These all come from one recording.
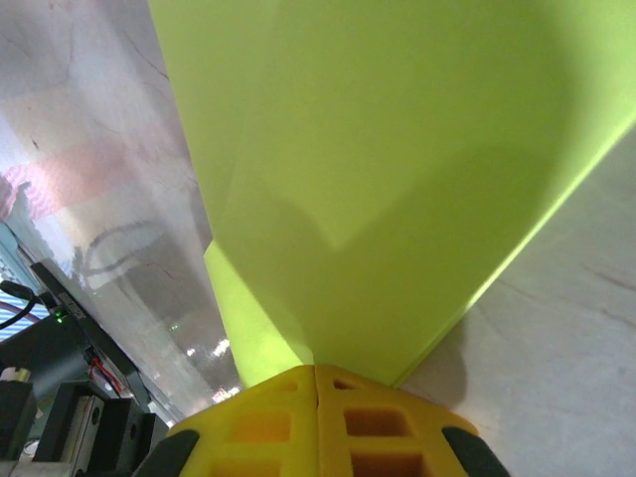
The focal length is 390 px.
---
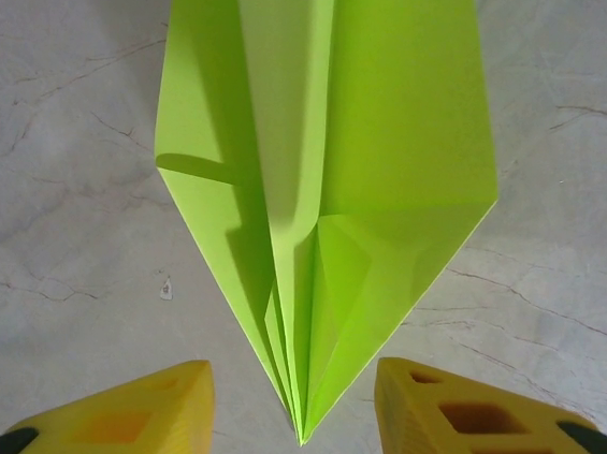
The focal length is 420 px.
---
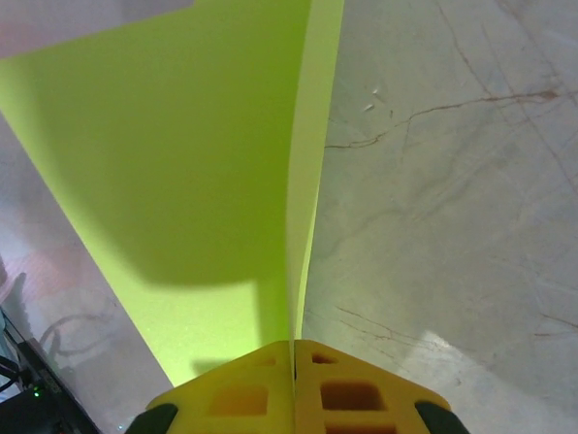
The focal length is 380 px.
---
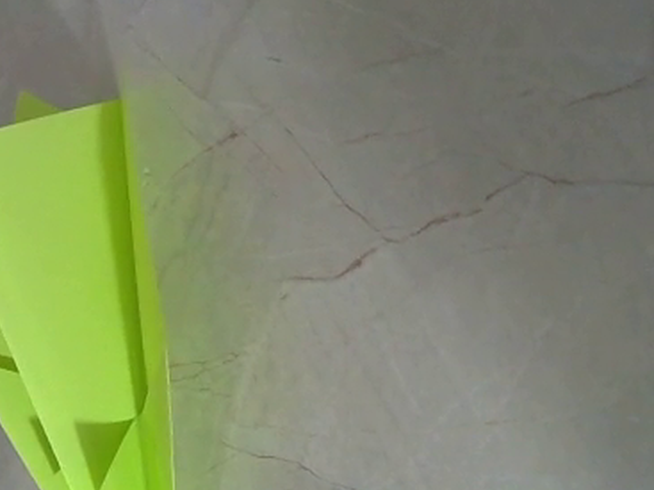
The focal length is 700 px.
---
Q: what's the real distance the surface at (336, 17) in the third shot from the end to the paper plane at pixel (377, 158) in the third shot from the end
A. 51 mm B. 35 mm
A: B
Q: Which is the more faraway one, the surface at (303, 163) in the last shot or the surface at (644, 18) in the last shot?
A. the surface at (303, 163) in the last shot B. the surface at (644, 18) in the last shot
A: A
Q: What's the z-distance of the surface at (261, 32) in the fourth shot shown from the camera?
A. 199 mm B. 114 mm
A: A
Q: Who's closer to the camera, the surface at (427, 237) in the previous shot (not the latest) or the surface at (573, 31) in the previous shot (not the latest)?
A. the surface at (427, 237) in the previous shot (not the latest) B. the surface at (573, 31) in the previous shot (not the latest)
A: B
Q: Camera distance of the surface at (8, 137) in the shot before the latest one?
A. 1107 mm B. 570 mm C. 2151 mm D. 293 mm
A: D
